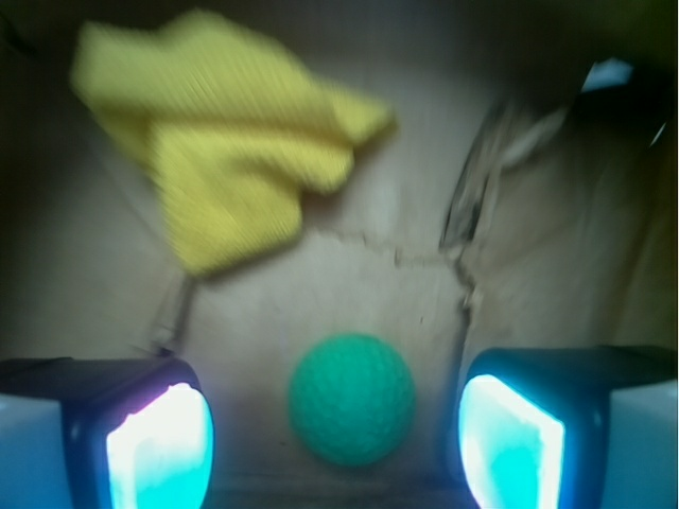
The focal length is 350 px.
1. Does the surface at (32, 67) or the surface at (149, 142) sit farther from the camera?
The surface at (32, 67)
2. Which of the surface at (604, 202) and the cloth at (228, 148) is the camera farther from?
The surface at (604, 202)
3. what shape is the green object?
round, like a sphere
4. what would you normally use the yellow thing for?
it's a cloth, normally used for wiping and cleaning surfaces.
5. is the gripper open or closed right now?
the gripper is open, with its two fingers spread apart.
6. When you look at this picture and think about how far things are from the camera, which would you say is nearer, the ball at (352, 399) or the surface at (166, 250)?
The ball at (352, 399)
